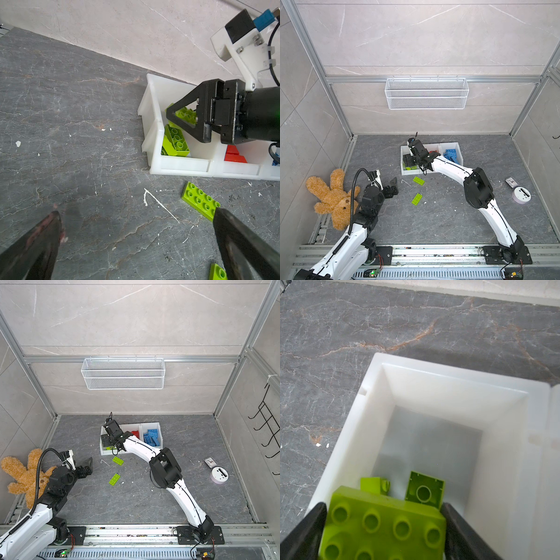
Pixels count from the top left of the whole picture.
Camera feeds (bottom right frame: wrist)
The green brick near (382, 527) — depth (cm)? 7.1 cm
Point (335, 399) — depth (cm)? 20.2 cm
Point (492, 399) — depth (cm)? 12.8 cm
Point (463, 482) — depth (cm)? 16.8 cm
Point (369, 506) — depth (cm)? 7.1 cm
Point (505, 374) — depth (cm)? 20.8 cm
